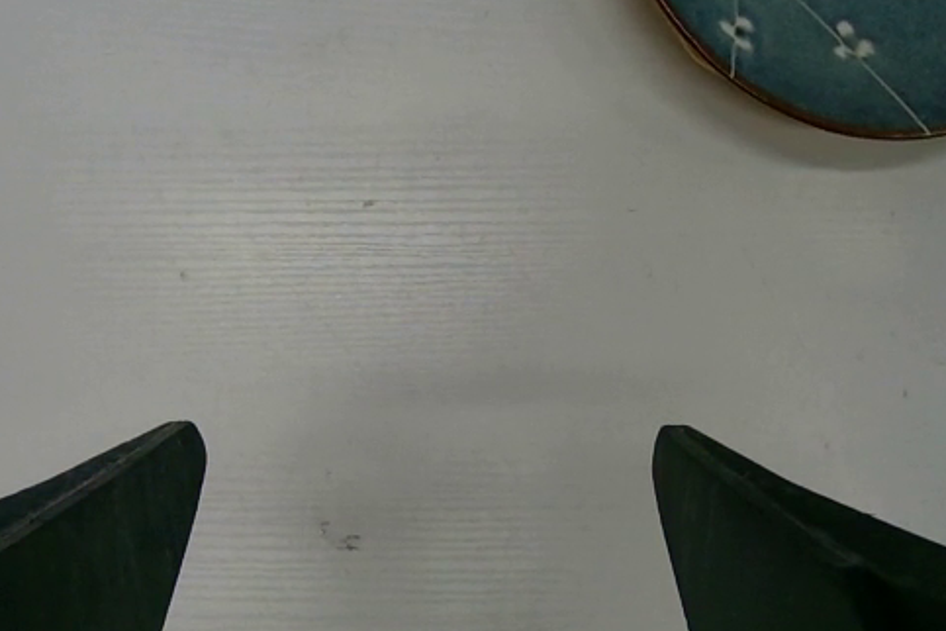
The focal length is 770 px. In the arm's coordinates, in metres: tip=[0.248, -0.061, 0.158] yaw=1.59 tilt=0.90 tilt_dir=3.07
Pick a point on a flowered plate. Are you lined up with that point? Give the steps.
Flowered plate: at (876, 0)
Going straight down, the gripper lands at: (400, 400)
Gap right in the picture ≈ 0.178 m
Gap up in the picture ≈ 0.153 m
Picture right, in the arm's axes = (cos(yaw), sin(yaw)) = (cos(1.59), sin(1.59)) = (-0.019, 1.000)
Picture up, in the arm's axes = (-sin(yaw), cos(yaw)) = (-1.000, -0.019)
Move = gap right × picture right + gap up × picture up = 0.178 × (-0.019, 1.000) + 0.153 × (-1.000, -0.019) = (-0.156, 0.175) m
Goal = tip + move = (0.248, -0.061) + (-0.156, 0.175) = (0.092, 0.114) m
Length of the move = √((-0.156)² + 0.175²) = 0.234 m
Lined up (within 0.02 m)? 0.234 ≥ 0.02, so no
